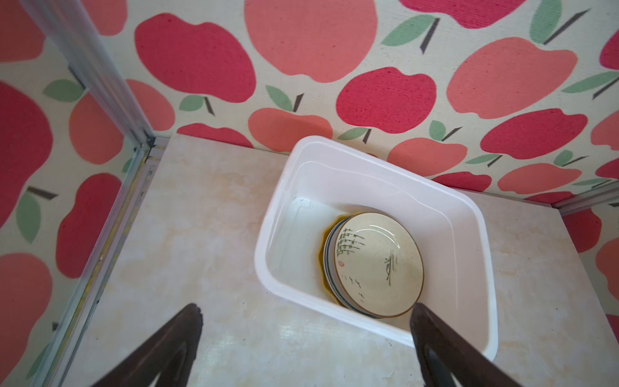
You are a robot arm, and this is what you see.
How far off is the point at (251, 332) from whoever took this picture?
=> I'd estimate 37.5 centimeters.
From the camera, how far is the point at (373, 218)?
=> Depth: 44.0 centimeters.
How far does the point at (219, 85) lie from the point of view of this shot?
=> 39.7 centimeters from the camera.
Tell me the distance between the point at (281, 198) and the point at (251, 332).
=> ~23.8 centimeters
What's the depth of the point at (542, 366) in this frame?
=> The depth is 45.3 centimeters.
